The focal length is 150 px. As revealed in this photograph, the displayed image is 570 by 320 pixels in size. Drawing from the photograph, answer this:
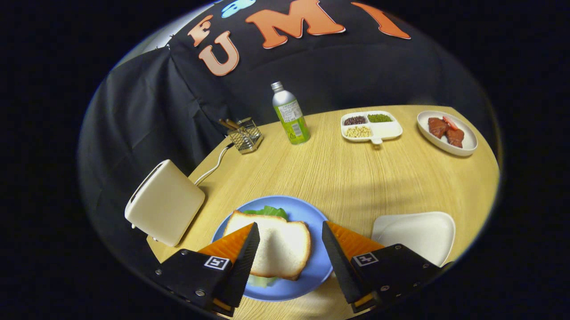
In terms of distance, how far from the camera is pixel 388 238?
0.13 metres

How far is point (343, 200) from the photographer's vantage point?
0.22 m

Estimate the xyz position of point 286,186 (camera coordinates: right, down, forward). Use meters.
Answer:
(-0.006, 0.048, 0.302)

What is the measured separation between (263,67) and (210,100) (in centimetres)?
54.9

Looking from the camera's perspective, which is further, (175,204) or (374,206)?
(175,204)

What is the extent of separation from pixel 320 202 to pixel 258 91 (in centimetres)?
71.2

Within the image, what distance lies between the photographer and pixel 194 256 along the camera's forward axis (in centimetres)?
6.1

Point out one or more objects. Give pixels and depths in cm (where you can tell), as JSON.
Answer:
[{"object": "bottle", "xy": [290, 114], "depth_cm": 34.5}, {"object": "white tray", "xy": [416, 235]}, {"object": "table", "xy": [347, 173], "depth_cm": 26.4}, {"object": "wire basket", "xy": [246, 136]}, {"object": "toaster", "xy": [164, 202]}, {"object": "blue plate", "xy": [312, 213], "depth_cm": 19.7}]

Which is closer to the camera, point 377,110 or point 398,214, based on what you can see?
point 398,214

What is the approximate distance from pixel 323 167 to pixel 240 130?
29.0cm

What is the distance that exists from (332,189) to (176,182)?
345mm

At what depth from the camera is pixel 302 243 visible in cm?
15.5

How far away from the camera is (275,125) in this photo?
0.61 meters

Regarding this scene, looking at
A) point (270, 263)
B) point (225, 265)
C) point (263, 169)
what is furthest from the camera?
point (263, 169)

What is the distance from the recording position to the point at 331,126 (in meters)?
0.43

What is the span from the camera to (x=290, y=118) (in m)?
0.35

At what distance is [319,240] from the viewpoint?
0.17 m

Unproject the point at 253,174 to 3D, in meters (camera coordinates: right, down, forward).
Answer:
(-0.094, 0.026, 0.380)
